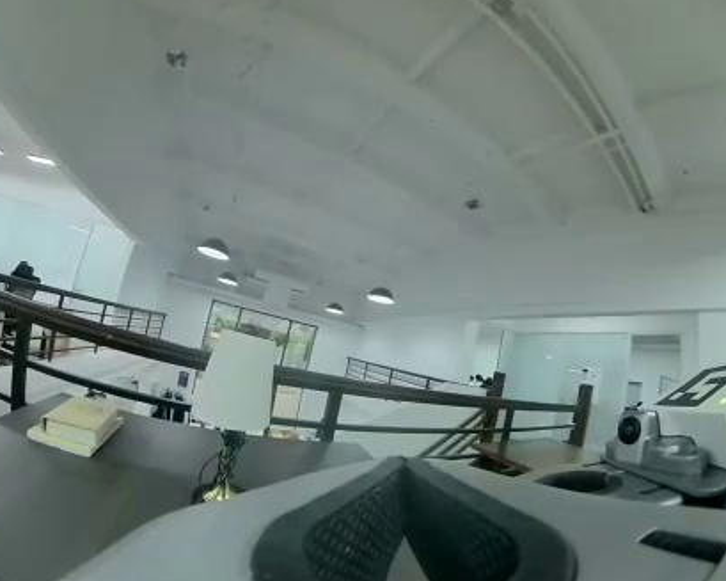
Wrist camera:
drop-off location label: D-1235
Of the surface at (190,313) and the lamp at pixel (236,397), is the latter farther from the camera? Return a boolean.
false
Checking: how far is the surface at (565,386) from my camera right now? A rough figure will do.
The scene depth at the surface at (565,386) is 4.1 m.
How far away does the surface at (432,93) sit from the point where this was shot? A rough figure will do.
Seen from the camera, the surface at (432,93) lies at a depth of 2.4 m.
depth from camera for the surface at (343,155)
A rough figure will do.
The range from the camera to the surface at (343,155) is 3.8 m.
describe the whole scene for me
The view tilts up across a bright white room with a high ceiling, hanging dome lights and dark railings. A dark surface on the left holds a cream box-like or book-like object and a lamp with a pale shade, with large windows behind. Dark mesh-textured gripper fingers stick up at the bottom, and some grey and black equipment sits on the right.
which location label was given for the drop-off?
The drop-off label is D-1235.
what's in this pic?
An upper-level indoor space with dark railings, a table lamp on a dark surface and dome lights hanging from a white ceiling, seen past a dark gripper.
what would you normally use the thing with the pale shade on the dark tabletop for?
It's a table lamp, used to light the area around it.
